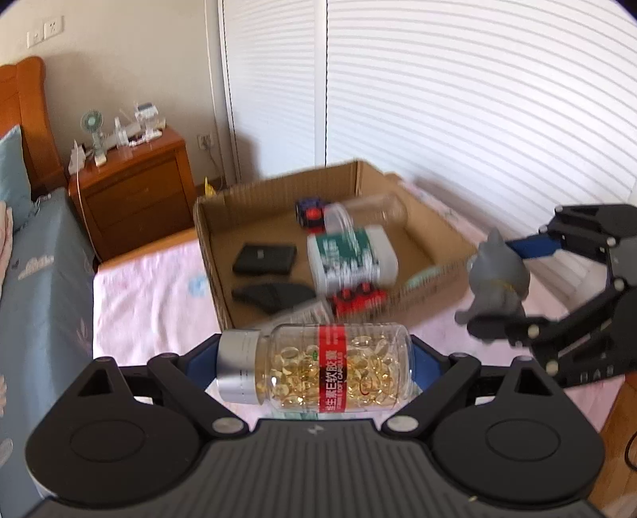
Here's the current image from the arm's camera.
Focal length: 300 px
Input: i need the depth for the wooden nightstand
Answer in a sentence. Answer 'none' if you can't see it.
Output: The wooden nightstand sits about 92.2 centimeters away.
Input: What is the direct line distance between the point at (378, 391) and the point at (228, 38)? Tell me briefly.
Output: Roughly 145.7 centimeters.
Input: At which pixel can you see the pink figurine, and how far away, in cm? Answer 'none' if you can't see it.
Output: none
